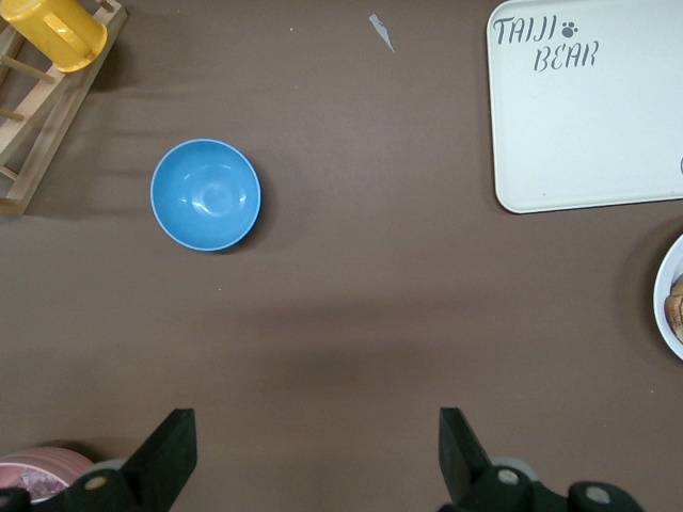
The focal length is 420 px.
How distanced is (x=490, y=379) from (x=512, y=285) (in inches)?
5.28

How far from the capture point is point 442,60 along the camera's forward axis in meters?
0.527

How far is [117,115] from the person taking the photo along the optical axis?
1.768 feet

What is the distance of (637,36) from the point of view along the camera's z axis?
0.519 metres

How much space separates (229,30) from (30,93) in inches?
9.93

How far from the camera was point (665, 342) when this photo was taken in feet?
1.848

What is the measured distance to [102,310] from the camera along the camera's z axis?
1.861ft

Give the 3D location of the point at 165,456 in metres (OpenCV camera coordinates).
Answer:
(-0.055, 0.060, 0.125)

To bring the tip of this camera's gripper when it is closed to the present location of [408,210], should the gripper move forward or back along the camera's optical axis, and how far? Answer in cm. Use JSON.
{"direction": "forward", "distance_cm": 38.3}

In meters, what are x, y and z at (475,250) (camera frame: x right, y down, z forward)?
(0.174, -0.014, 0.552)

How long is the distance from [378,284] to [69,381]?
0.456 metres

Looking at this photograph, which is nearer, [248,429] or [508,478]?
[508,478]

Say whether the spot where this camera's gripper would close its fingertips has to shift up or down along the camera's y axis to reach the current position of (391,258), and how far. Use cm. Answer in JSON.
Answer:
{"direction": "up", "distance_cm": 6.5}

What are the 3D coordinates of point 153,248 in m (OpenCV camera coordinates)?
(-0.260, -0.017, 0.557)

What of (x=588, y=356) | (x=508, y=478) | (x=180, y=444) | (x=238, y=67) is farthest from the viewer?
(x=588, y=356)

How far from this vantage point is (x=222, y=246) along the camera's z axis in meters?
0.514

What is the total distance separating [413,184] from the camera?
54.4cm

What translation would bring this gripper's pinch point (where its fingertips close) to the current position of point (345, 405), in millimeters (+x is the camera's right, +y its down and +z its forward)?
(11, 140, 412)

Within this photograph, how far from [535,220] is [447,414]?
47.1cm

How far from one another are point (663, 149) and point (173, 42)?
650 millimetres

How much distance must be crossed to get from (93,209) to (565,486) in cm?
76.4

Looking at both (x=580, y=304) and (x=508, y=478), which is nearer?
(x=508, y=478)

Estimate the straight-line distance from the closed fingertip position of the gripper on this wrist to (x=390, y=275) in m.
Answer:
0.401

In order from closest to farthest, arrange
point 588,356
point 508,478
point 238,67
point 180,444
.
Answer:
point 508,478, point 180,444, point 238,67, point 588,356

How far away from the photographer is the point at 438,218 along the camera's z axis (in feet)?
1.798

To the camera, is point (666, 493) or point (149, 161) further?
point (666, 493)

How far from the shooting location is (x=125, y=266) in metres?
0.560
